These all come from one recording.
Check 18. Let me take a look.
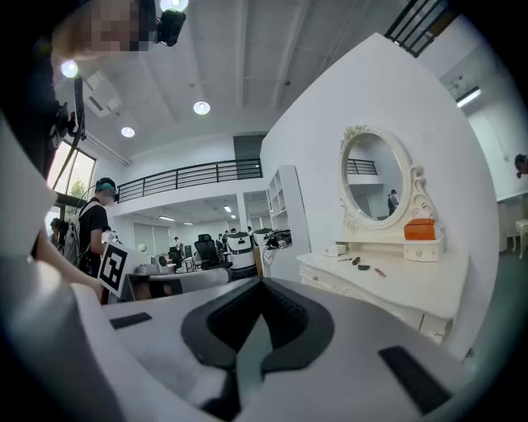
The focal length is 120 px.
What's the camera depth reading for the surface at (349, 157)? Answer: That's 80 cm.
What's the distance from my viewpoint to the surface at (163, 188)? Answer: Approximately 372 cm.
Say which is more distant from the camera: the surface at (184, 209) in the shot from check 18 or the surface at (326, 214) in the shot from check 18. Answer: The surface at (184, 209) in the shot from check 18, it's more distant.
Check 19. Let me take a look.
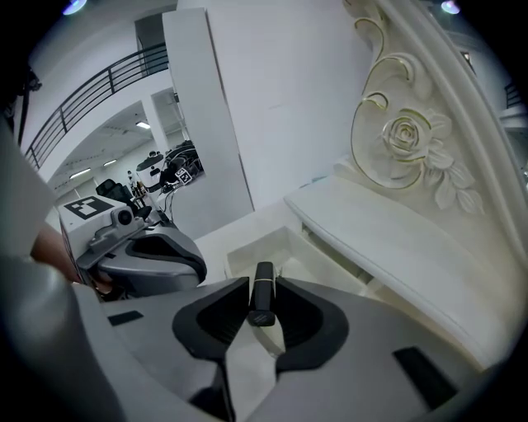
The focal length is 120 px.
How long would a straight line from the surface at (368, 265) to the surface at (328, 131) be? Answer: About 26 cm.
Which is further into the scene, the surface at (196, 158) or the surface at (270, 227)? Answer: The surface at (196, 158), by depth.
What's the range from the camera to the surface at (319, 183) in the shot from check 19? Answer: Depth: 21 cm.
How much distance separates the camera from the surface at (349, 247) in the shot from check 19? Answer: Roughly 11 cm.
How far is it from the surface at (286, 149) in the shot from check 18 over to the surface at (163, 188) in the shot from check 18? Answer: Estimated: 439 cm.
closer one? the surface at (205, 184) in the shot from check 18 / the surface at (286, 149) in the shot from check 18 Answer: That's the surface at (286, 149) in the shot from check 18.
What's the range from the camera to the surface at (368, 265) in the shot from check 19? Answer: Somewhere near 9 cm.
